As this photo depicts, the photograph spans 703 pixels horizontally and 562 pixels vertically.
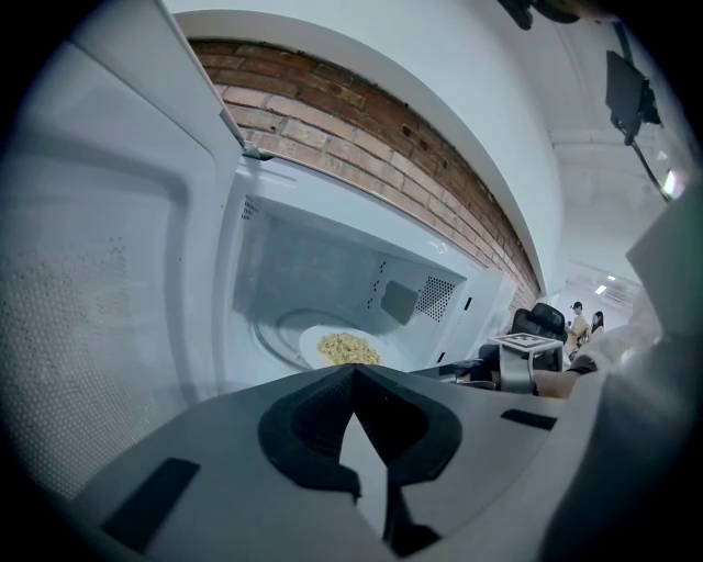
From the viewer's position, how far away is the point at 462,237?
2.048ft

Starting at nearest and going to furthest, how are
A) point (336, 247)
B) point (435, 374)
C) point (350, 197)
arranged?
point (350, 197) < point (435, 374) < point (336, 247)

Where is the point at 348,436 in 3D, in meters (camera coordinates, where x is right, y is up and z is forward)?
(-0.004, -0.186, 0.158)

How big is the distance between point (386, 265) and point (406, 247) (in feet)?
0.855

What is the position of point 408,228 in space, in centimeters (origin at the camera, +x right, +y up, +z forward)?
(5.4, 5.3, 15.3)

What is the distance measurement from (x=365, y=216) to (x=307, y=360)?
0.628ft

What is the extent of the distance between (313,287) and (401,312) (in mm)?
214

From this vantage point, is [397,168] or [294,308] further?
[397,168]

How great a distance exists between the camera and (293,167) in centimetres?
10.3

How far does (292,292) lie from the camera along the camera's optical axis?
38.2cm

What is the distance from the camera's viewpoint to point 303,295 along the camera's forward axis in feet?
1.295

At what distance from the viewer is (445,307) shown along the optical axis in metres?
0.245

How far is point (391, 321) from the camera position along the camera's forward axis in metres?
0.353

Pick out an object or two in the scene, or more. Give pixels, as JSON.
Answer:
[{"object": "round glass turntable", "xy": [275, 328]}, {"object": "plate", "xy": [310, 349]}, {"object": "yellow food", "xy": [349, 347]}]

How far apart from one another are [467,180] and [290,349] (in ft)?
2.750

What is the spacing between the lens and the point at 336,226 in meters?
0.144

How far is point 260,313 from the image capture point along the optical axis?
27.5cm

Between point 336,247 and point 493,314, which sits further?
point 336,247
